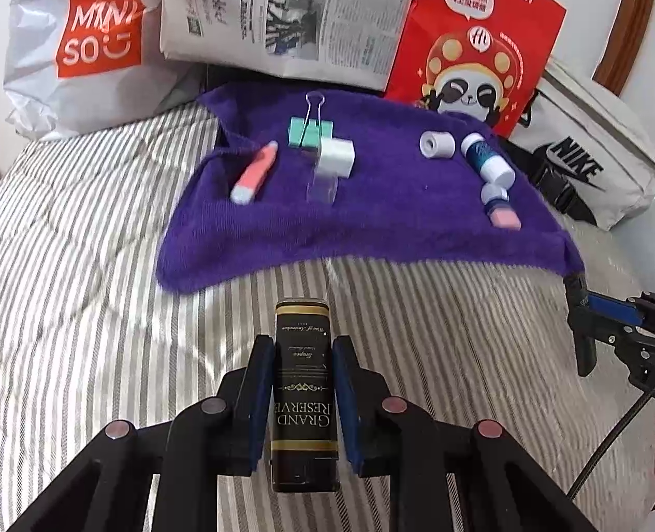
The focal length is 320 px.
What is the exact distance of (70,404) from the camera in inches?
4.53

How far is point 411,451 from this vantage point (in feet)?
0.21

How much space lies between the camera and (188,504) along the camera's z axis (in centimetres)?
4.4

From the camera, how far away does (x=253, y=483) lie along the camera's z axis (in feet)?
0.40

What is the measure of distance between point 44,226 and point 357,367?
0.25m

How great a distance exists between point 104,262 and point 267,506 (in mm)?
177

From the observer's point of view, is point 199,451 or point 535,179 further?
point 535,179

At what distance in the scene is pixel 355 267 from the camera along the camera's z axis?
0.712ft

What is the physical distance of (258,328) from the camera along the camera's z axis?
6.85 inches

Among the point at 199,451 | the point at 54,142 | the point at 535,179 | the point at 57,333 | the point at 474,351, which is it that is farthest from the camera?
the point at 535,179

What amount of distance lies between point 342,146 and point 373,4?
0.18m

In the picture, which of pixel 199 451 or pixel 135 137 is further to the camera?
pixel 135 137

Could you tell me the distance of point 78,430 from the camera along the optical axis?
10.9 cm

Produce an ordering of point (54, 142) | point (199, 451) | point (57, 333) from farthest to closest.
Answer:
point (54, 142) > point (57, 333) > point (199, 451)

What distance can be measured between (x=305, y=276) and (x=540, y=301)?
21.6 cm

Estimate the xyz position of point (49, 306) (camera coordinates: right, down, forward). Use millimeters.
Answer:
(-174, 26, 142)

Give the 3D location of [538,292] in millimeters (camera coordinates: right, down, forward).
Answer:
(198, 25, 250)

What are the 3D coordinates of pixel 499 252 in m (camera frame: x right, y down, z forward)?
(0.148, -0.011, 0.243)

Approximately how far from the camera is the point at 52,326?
0.446 ft

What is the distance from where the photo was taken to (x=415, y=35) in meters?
0.29

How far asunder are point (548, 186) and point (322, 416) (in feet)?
1.50

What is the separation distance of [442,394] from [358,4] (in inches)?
14.33

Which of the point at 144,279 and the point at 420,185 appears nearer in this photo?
the point at 144,279
